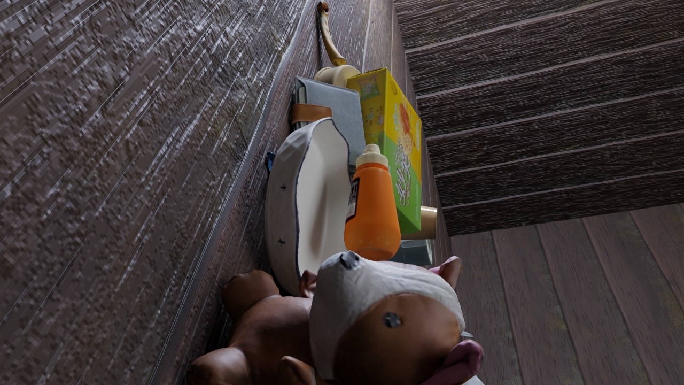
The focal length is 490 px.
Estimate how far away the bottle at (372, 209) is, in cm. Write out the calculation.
Edge pixels: (378, 146), (361, 256)
True span ≈ 13.5 cm
Span in the image = √((378 - 361)² + (256 - 146)²) = 111 px
Depth = focal length × true span / span in the image = 490 × 13.5 / 111 = 59.6 cm
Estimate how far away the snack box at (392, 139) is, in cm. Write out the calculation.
Edge pixels: (367, 72), (420, 230)
True span ≈ 25.6 cm
Span in the image = √((420 - 367)² + (230 - 72)²) = 167 px
Depth = focal length × true span / span in the image = 490 × 25.6 / 167 = 75.1 cm
